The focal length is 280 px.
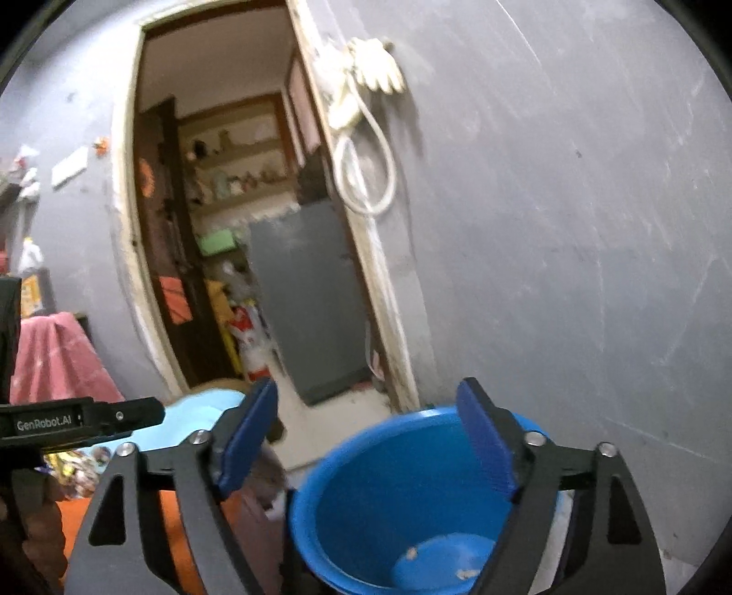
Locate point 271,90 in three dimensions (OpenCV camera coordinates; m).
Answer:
(-0.731, -1.713, 1.676)

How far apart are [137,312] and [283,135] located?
177.7 cm

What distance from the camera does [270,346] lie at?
1.663 metres

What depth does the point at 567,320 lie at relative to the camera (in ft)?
1.304

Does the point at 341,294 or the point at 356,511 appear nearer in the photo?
the point at 356,511

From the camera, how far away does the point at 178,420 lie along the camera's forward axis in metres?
0.250

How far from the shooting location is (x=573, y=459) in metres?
0.057

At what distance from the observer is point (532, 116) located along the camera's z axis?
0.313 metres

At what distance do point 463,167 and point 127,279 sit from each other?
3.060ft

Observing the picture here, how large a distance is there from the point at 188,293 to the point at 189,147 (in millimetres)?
1236

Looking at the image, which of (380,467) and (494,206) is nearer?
(380,467)

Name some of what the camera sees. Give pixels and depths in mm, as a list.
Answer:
- grey wall (572,229): 339 mm
- grey cabinet (311,298): 1177 mm
- open doorway (229,229): 1782 mm
- blue bucket (389,494): 341 mm

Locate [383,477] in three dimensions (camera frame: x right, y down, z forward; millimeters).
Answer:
(28, 240, 339)

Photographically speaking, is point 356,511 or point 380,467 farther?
point 380,467

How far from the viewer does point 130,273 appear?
0.610 m

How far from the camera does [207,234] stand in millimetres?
1765

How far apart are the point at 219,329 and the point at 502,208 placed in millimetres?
1554

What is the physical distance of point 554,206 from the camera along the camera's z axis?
35.7 cm
